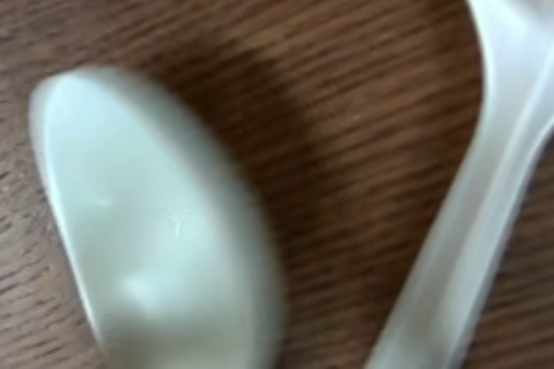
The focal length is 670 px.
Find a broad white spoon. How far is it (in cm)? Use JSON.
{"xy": [156, 216], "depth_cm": 9.9}
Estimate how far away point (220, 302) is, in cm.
9.9
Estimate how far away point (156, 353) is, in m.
0.103
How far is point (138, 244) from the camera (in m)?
0.100
